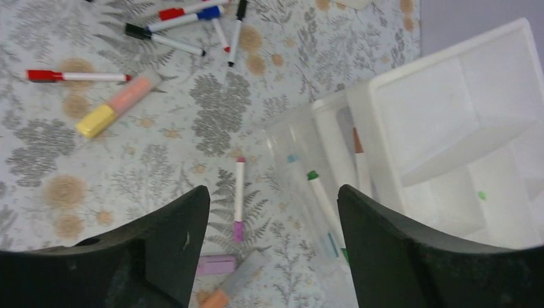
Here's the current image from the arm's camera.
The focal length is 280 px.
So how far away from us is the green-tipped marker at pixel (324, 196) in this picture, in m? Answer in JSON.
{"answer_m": 0.292}
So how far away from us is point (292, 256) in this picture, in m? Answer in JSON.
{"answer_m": 0.445}
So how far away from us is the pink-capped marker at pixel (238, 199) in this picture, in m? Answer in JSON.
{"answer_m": 0.408}
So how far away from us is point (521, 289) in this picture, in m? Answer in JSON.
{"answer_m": 0.042}
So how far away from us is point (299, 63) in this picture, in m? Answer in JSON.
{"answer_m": 0.461}
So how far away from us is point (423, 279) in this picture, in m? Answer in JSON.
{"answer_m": 0.064}
